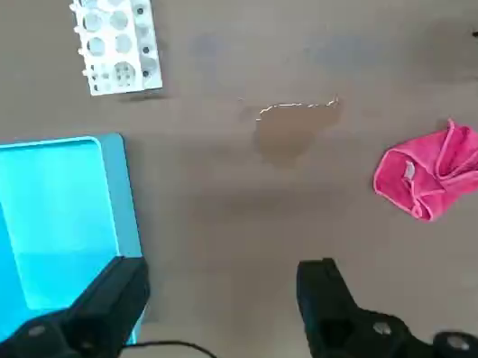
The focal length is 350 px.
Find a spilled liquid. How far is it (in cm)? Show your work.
Location: (295, 124)
Edges: (295, 104), (301, 154)
Apparent size = √((301 − 295)² + (154 − 104)²) = 50 px
True size ≈ 7.9 cm
Depth = focal length × true size ÷ apparent size = 350 × 7.9 ÷ 50 = 55.3 cm
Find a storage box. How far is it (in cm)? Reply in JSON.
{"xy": [42, 224], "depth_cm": 58.4}
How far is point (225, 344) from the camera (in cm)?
62.5
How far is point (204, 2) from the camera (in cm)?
50.9
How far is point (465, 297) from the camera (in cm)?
59.9
